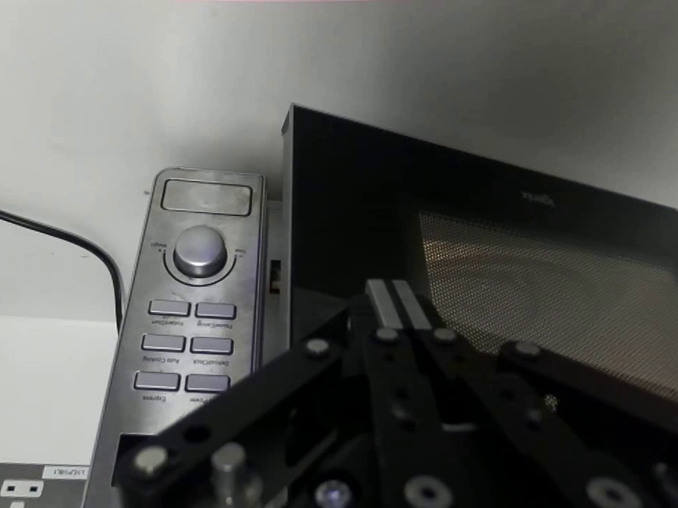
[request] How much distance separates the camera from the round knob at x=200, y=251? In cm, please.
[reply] 28.8
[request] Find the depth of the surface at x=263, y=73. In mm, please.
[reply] 290
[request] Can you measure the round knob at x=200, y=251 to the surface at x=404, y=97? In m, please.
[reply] 0.161
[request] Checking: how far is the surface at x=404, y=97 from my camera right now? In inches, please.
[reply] 12.3
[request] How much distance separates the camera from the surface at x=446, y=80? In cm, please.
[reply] 30.5
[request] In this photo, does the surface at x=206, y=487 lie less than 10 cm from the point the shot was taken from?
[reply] yes
